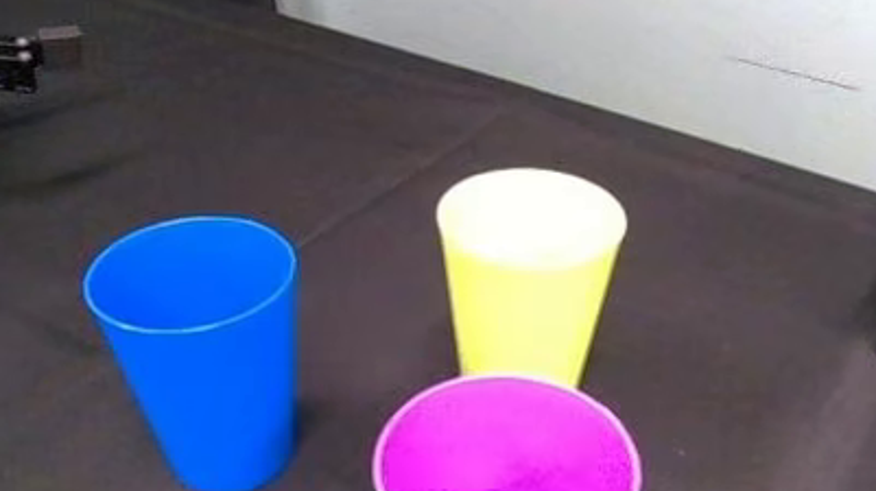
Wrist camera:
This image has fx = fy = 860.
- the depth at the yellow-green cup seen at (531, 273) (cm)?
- I'd say 27.2 cm.
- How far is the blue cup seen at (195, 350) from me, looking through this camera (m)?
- 0.247 m from the camera.
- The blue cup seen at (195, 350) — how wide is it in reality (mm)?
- 57 mm
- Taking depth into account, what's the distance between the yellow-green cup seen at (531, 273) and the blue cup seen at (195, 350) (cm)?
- 10.4 cm or so.
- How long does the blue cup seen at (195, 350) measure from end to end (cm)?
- My estimate is 9.3 cm.
